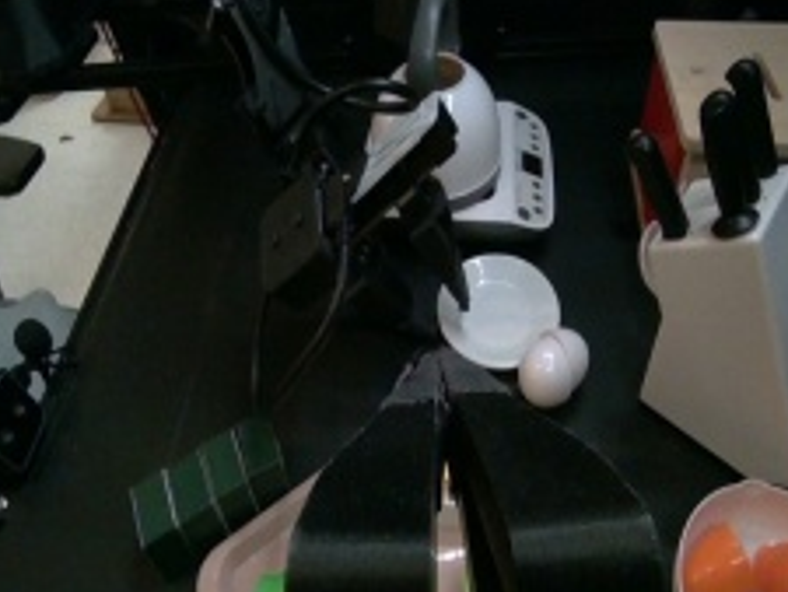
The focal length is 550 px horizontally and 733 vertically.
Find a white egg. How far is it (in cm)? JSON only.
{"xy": [551, 369], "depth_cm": 37.7}
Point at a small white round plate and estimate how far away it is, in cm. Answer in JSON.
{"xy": [513, 303], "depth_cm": 44.8}
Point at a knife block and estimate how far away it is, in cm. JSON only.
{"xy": [740, 359], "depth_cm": 32.2}
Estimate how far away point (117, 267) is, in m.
0.523
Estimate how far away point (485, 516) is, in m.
0.093
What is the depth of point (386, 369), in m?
0.431
